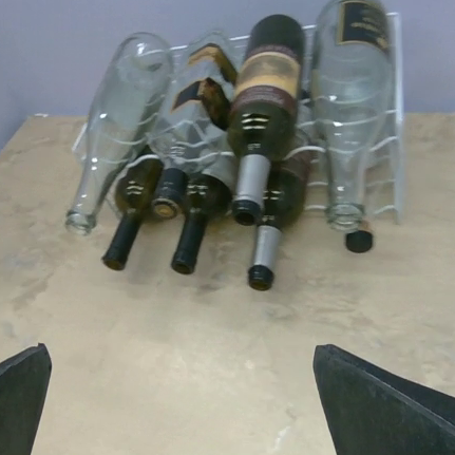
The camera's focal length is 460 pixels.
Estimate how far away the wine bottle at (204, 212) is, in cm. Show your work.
Physical size ≈ 12.8 cm
Endpoints: (192, 272), (216, 161)
Size in pixels = √((216 - 192)² + (272 - 161)²) = 114 px
Depth = focal length × physical size / size in pixels = 460 × 12.8 / 114 = 51.6 cm
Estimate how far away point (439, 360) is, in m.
0.42
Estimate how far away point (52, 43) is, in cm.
79.1
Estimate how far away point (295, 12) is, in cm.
59.0
